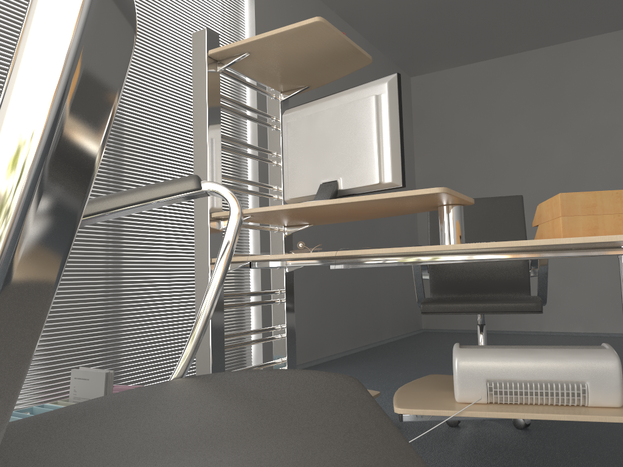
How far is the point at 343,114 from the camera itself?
1.83m

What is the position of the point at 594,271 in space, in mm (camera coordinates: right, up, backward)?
(2786, -375, -5319)

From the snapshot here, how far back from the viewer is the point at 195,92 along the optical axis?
77.0 inches

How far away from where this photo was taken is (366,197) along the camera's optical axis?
1.58 m

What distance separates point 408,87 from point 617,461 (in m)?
5.13

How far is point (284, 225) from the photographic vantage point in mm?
2265

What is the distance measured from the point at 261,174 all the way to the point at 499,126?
3.33 metres

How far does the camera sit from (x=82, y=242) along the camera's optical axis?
8.22 ft

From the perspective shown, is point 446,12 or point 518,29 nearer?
point 446,12

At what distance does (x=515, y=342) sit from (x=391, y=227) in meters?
1.62

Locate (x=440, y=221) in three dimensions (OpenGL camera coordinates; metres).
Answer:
(0.42, 0.04, -1.75)

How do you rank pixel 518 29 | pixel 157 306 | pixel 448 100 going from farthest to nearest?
pixel 448 100 → pixel 518 29 → pixel 157 306

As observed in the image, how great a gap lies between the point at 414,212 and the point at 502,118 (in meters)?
4.45

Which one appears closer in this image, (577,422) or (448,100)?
(577,422)

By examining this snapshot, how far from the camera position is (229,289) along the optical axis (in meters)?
3.39

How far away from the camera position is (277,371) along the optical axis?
62 centimetres

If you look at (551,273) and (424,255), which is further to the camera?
(551,273)

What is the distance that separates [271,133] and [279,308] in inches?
29.9

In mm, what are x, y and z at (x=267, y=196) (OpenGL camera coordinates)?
(-182, 157, -2257)

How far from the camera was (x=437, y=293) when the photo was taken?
277cm

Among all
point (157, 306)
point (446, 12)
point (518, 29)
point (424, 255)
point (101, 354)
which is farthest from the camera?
point (518, 29)

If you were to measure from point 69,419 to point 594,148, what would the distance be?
583 cm

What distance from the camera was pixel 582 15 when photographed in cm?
498
